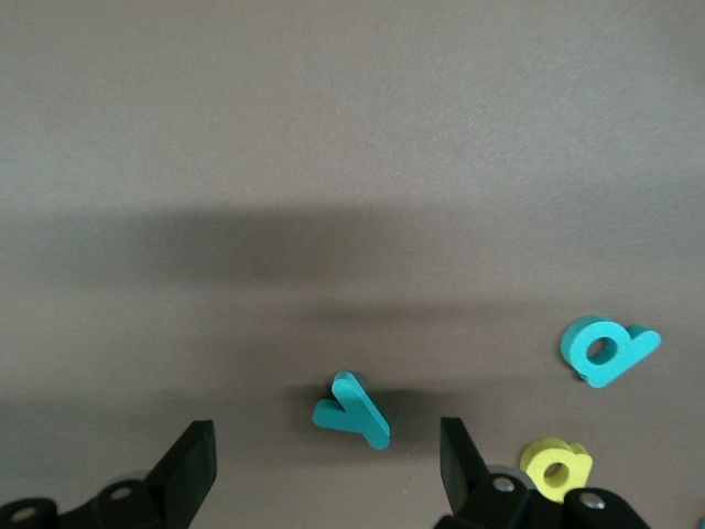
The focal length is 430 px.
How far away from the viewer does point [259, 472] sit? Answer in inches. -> approx. 7.3 inches
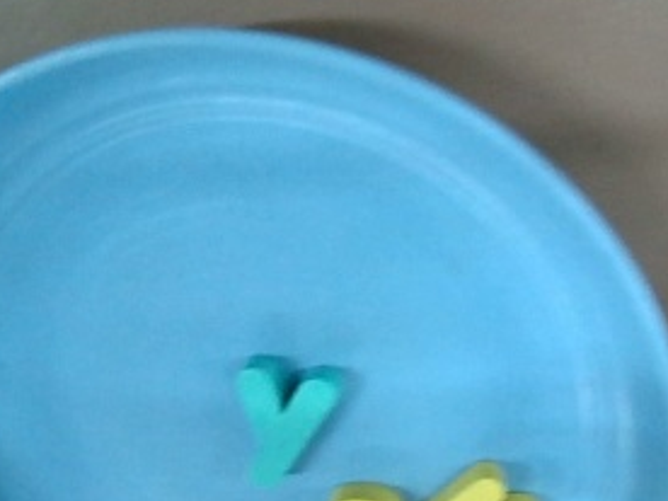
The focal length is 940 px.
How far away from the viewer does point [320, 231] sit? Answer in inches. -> approx. 8.3 inches
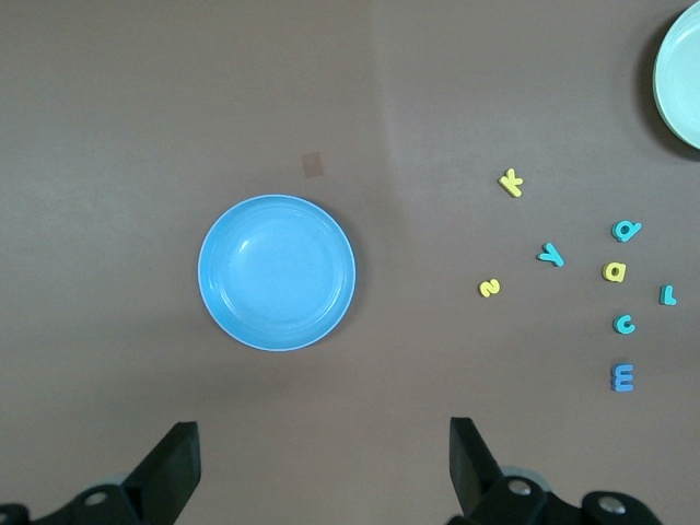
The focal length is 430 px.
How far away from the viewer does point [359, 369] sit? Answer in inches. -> approx. 22.3 inches
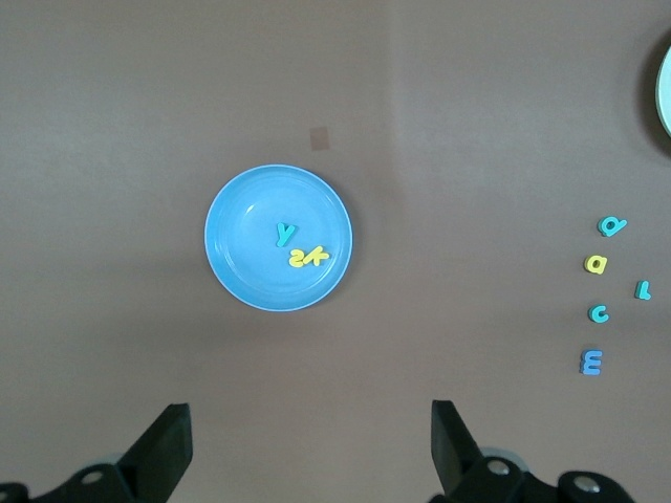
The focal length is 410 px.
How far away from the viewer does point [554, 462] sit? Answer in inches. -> approx. 23.9 inches
